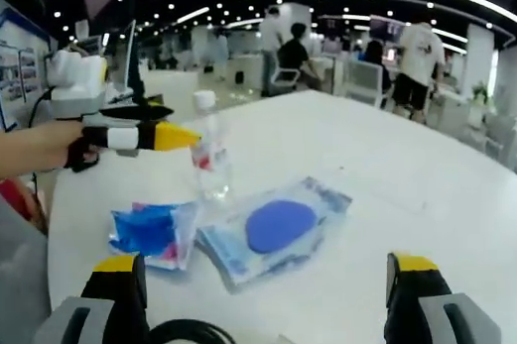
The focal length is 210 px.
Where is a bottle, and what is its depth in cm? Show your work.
Pixel: (209, 154)
Edge pixels: (191, 149), (223, 143)
Span in pixels = √((223 - 191)² + (149 - 143)²) = 33 px
Real span ≈ 5.0 cm
Distance = focal length · real span / span in pixels = 210 · 5.0 / 33 = 31.8 cm
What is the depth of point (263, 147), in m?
0.51
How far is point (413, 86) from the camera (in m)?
1.76
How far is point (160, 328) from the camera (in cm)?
15.1
